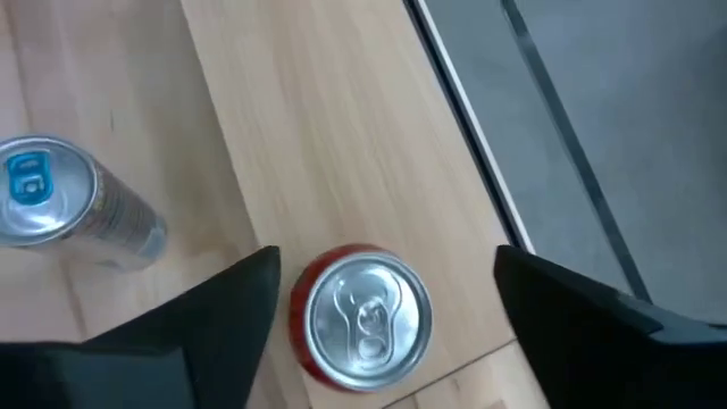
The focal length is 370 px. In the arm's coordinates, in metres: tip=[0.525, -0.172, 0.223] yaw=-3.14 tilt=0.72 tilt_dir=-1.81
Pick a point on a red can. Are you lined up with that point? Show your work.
Red can: pixel (362, 316)
Where the gripper would land, going straight down: (364, 281)
Gap right in the picture ≈ 0.000 m
Gap up in the picture ≈ -0.013 m
Picture right, in the arm's axes = (cos(yaw), sin(yaw)) = (cos(-3.14), sin(-3.14)) = (-1.000, -0.002)
Picture up, in the arm's axes = (-sin(yaw), cos(yaw)) = (0.002, -1.000)
Move = gap right · picture right + gap up · picture up = 0.000 · (-1.000, -0.002) + (-0.013) · (0.002, -1.000) = (0.000, 0.013) m
Goal = tip + move = (0.525, -0.172) + (0.000, 0.013) = (0.525, -0.159) m
Length of the move = √(0.000² + 0.013²) = 0.013 m
Lined up (within 0.02 m)? 0.013 < 0.02, so yes
